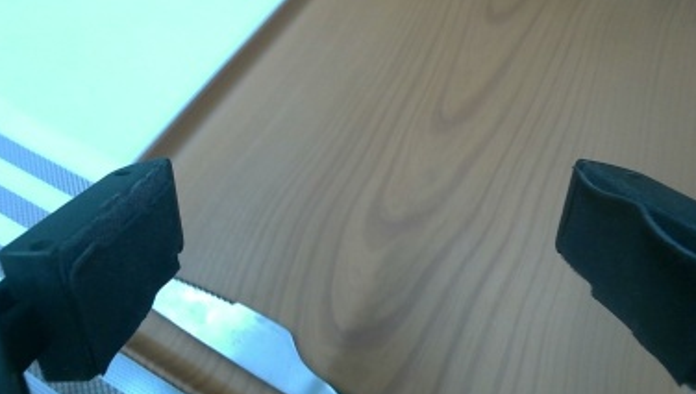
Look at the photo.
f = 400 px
how far away is the spot at (630, 8) from the camera in this shot
Answer in mm. Answer in a sentence.
Answer:
The depth is 277 mm.
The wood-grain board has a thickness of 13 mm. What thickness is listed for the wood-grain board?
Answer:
It's listed as 13 mm thick.
Based on this photo, what's the distance between the spot at (121, 36) and the serrated blade near (236, 333) in mm? Answer in a sentence.
Answer:
My estimate is 209 mm.
Quick one: depth of the spot at (121, 36) in mm? Tell me briefly.
Answer:
Roughly 252 mm from the viewpoint.
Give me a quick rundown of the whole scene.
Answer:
Two dark gripper fingers frame a brown wood-grain surface. A shiny metal blade with a toothed edge lies at the lower left, partly hidden by the left finger. The upper left is a bright, pale area with blue-grey and white stripes below it.
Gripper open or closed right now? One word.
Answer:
Open
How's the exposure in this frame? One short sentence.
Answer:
The top-left area is blown out to near white, while the rest is reasonably exposed.
